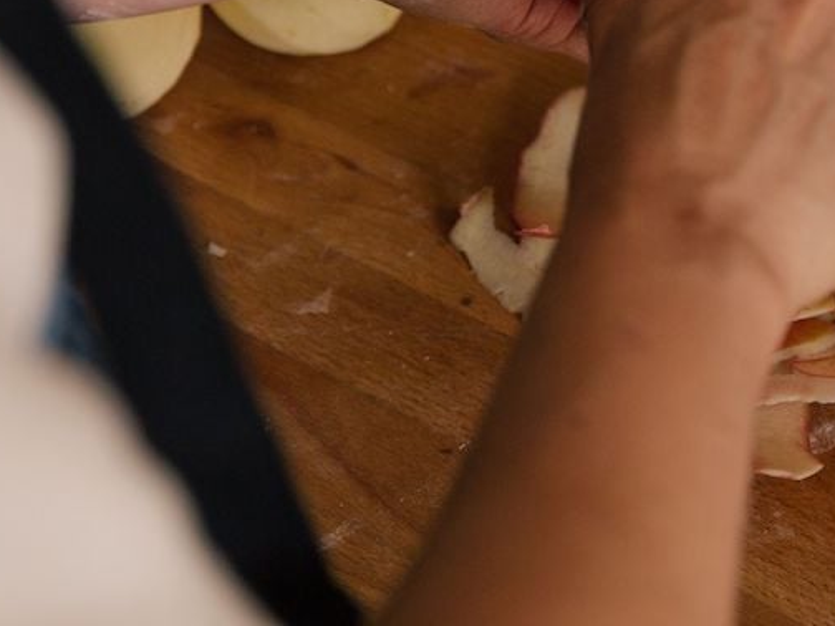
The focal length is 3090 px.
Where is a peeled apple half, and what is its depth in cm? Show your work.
Pixel: (307, 19)
Edge pixels: (212, 10), (396, 20)
Apparent span = sqrt((396 - 212)**2 + (20 - 10)**2) = 184 px
Physical span ~ 6.1 cm
Depth = focal length * physical span / apparent span = 3090 * 6.1 / 184 = 102.4 cm
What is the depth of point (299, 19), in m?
1.019
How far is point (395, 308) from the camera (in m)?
0.966
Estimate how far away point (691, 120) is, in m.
0.753
